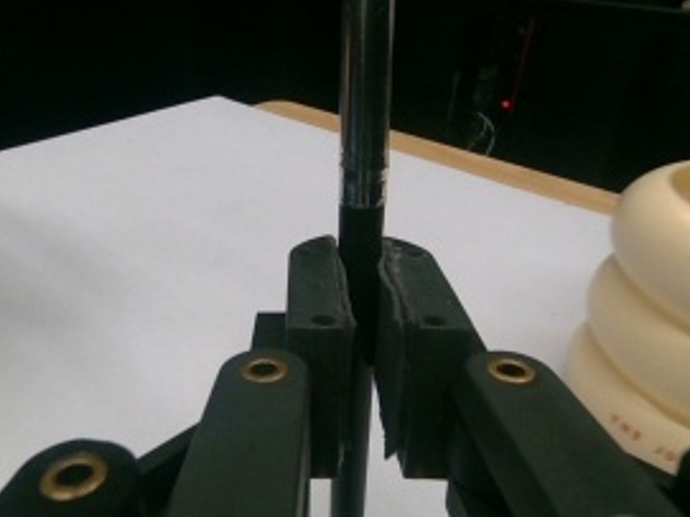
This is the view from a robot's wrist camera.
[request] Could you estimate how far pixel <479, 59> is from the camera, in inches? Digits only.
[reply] 73.8
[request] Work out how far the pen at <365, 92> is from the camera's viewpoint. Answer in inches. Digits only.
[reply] 3.4
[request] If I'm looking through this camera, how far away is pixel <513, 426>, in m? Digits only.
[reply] 0.062
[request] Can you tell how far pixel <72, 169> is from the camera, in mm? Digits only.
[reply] 434
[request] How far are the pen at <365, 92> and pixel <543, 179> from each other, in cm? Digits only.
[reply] 46.0
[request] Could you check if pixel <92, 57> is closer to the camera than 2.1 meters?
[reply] Yep
